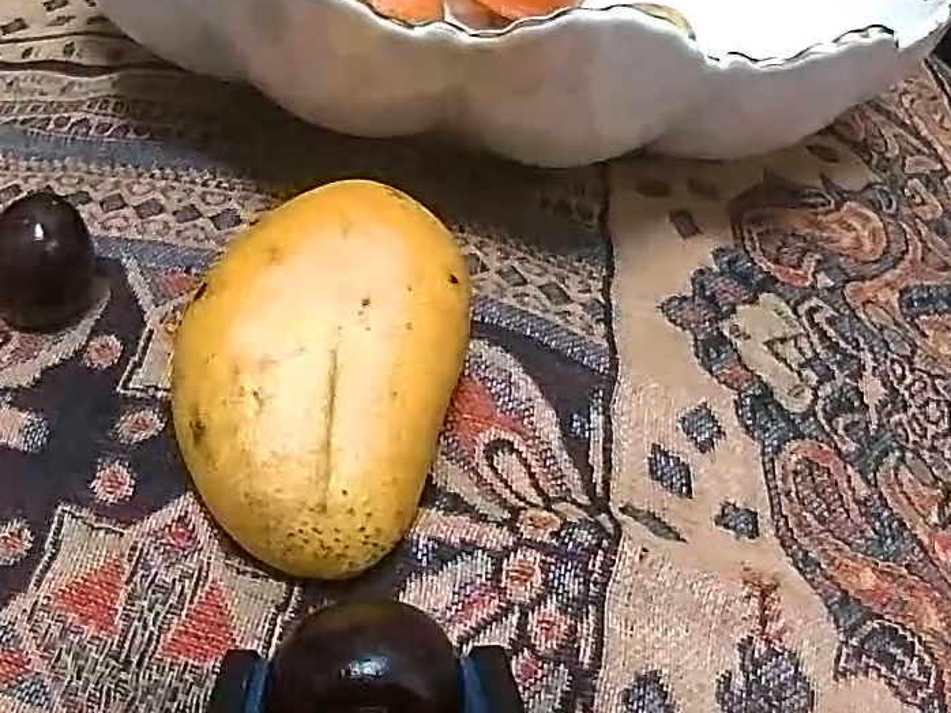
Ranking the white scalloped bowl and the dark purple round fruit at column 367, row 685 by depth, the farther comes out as the white scalloped bowl.
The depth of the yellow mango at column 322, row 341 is 13.2 centimetres.
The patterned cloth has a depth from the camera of 15.2 centimetres.
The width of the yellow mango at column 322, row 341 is 4.7 centimetres.
